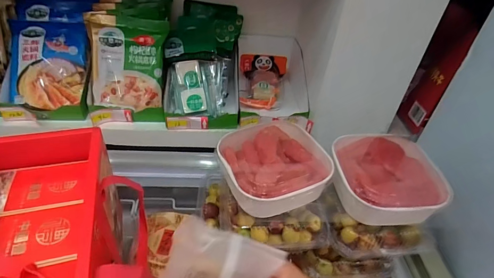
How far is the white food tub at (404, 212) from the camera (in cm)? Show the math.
Endpoints: (334, 185), (450, 185)
Real size ≈ 19.5 cm
Apparent size = 450 - 334 = 116 px
Focal length ≈ 310 px
Depth = focal length × real size / apparent size = 310 × 19.5 / 116 = 52.1 cm
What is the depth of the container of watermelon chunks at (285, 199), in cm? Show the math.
Endpoints: (231, 193), (330, 155)
Real size ≈ 17.4 cm
Apparent size = √((330 - 231)² + (193 - 155)²) = 106 px
Depth = focal length × real size / apparent size = 310 × 17.4 / 106 = 50.9 cm
